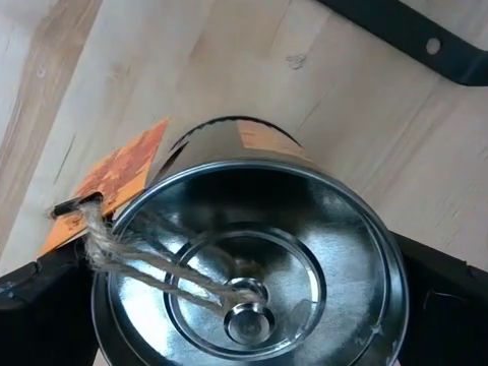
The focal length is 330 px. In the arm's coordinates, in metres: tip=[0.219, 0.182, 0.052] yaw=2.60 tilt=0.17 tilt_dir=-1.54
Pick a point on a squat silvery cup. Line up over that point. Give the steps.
Squat silvery cup: at (249, 275)
Where the gripper would land: (240, 244)
Error right in the image: about 0.003 m
Error up in the image: about 0.004 m
Image right, in the arm's axes = (cos(yaw), sin(yaw)) = (cos(2.60), sin(2.60)) = (-0.857, 0.516)
Image up, in the arm's axes = (-sin(yaw), cos(yaw)) = (-0.516, -0.857)
Move = error right * image right + error up * image up = 0.003 * (-0.857, 0.516) + 0.004 * (-0.516, -0.857) = (-0.005, -0.002) m
Goal = tip + move = (0.219, 0.182) + (-0.005, -0.002) = (0.214, 0.180) m
Distance to move = sqrt((-0.005)^2 + (-0.002)^2) = 0.005 m
Lined up before the move (within 0.02 m)? 0.005 < 0.02, so yes
